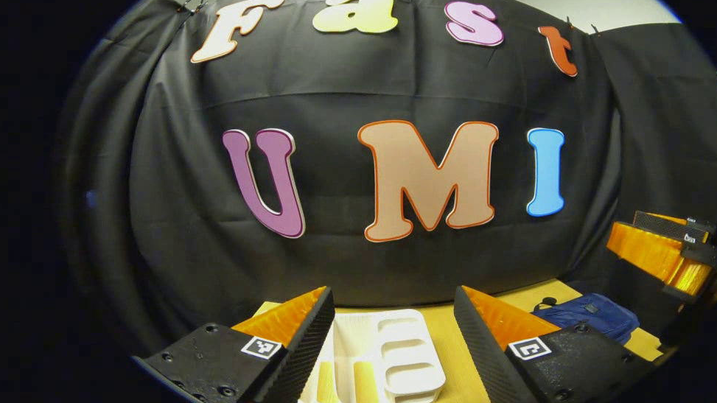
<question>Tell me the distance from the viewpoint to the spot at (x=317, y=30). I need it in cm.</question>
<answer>Approx. 42.6 cm.</answer>
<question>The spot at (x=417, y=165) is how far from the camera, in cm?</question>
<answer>Approx. 47.2 cm.</answer>
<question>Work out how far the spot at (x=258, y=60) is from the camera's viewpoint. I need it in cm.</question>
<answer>Approx. 45.2 cm.</answer>
